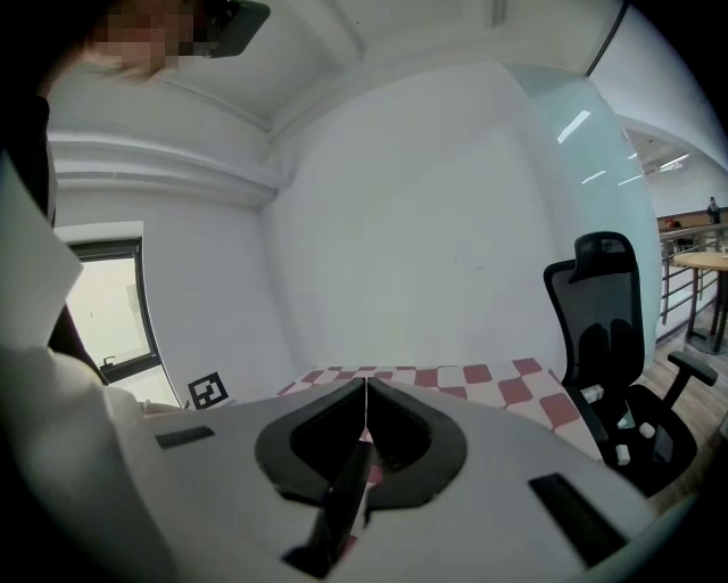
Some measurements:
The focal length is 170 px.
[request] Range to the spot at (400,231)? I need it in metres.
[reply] 0.957
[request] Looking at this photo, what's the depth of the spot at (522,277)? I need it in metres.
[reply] 0.722
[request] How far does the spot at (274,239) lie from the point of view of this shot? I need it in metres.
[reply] 1.420
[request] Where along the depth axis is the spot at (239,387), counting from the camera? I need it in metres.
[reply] 1.064
